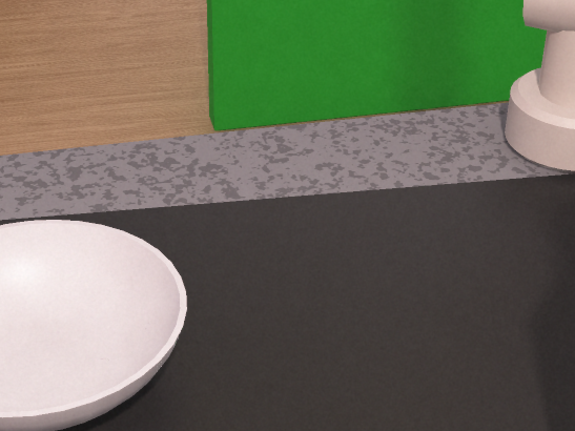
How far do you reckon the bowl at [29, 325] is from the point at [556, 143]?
0.312 m
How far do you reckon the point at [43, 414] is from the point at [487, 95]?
1.698 m
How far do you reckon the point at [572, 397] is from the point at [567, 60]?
0.216 m
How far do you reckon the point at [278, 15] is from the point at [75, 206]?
1.288 m
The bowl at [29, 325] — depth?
0.551 m
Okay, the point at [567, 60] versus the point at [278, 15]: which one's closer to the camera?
the point at [567, 60]
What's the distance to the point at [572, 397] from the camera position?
0.524 m
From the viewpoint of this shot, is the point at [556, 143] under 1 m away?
yes
